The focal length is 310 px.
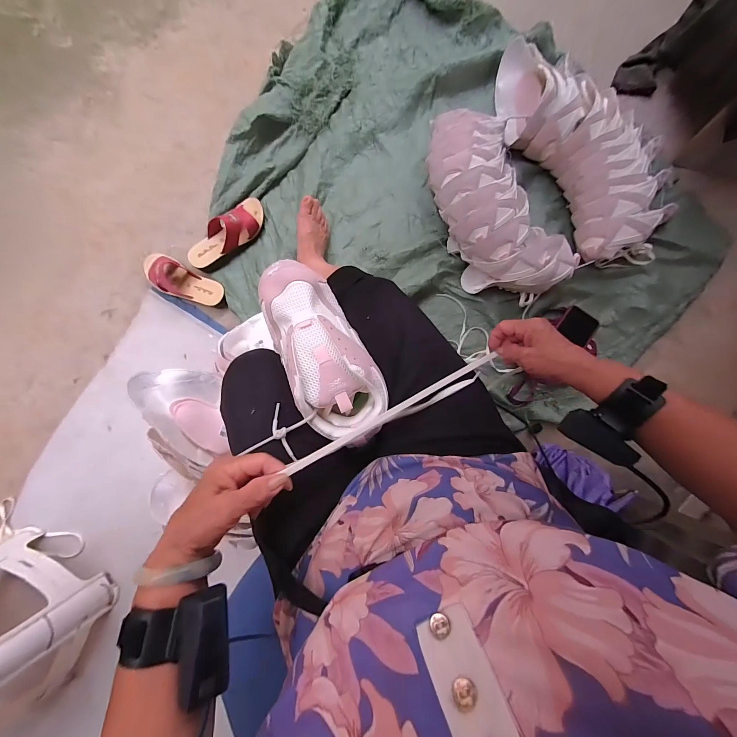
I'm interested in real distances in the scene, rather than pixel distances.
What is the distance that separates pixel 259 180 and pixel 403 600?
0.920 m

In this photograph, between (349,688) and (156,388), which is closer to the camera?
(349,688)

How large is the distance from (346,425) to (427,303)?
0.496 m

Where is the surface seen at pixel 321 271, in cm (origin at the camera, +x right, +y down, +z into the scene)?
(-10.8, -22.1, 71.3)

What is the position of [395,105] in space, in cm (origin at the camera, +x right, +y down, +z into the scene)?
(7.0, -67.3, 79.9)

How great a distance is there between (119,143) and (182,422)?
2.790 feet

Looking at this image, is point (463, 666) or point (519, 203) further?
point (519, 203)

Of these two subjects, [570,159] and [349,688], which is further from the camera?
[570,159]

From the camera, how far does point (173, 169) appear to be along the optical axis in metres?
0.831

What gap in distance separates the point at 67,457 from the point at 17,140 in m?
0.845

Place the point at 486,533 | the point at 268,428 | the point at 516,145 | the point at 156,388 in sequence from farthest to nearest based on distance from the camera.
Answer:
1. the point at 516,145
2. the point at 156,388
3. the point at 268,428
4. the point at 486,533

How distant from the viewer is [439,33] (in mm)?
832

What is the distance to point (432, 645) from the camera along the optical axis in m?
0.184

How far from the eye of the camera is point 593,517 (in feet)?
2.087

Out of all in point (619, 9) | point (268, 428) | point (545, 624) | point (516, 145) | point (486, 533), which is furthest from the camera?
point (619, 9)

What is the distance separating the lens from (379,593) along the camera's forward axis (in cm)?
22.4

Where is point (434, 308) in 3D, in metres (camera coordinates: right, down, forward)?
(0.168, -0.152, 0.792)

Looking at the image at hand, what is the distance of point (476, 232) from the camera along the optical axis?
675mm

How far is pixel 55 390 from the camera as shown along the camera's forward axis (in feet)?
2.584

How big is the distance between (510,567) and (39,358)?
108.7cm

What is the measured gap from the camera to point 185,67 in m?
0.865

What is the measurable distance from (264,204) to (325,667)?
90.6 cm

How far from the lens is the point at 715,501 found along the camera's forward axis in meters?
0.278
